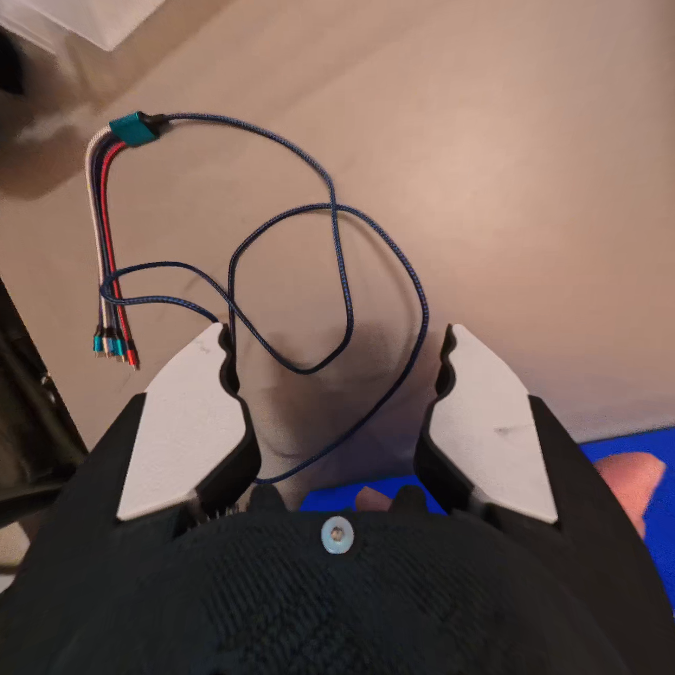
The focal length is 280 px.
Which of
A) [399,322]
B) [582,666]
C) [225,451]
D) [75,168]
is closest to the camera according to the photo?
[582,666]

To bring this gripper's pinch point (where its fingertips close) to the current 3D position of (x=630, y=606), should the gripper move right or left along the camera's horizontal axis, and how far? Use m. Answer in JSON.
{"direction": "right", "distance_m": 0.047}

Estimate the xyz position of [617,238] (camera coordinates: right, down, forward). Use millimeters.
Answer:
(150, -53, 151)

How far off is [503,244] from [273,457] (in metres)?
0.234

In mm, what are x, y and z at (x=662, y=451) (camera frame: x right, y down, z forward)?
(171, 60, 149)

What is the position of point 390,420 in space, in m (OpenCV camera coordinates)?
(0.039, 0.061, 0.209)

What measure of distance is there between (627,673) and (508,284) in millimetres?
164

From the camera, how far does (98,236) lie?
0.229 meters

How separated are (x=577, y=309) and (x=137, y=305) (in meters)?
0.320

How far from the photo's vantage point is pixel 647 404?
0.165m

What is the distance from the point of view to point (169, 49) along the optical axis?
0.611 ft

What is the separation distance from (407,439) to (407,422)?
1.4 centimetres

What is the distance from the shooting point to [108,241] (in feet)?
0.761

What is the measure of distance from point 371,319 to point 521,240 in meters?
0.099

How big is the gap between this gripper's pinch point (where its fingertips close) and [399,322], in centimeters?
6.2

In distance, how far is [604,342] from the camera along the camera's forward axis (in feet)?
0.537

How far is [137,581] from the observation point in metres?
0.044

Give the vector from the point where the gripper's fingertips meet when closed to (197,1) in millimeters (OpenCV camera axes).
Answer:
(-87, -200, 31)

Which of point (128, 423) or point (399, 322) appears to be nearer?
point (128, 423)

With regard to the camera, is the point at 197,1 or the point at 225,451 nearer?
the point at 225,451

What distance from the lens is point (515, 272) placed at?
0.167 metres

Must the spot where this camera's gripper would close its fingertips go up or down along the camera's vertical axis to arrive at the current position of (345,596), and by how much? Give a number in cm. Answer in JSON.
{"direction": "down", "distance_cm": 4.7}

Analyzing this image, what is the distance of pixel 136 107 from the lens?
20.1 centimetres

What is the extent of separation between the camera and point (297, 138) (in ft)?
0.591

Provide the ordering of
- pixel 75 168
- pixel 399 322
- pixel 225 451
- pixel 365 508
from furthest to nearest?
pixel 75 168 > pixel 399 322 > pixel 365 508 > pixel 225 451

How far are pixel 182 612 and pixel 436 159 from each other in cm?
20.5

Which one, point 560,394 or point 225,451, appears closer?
point 225,451
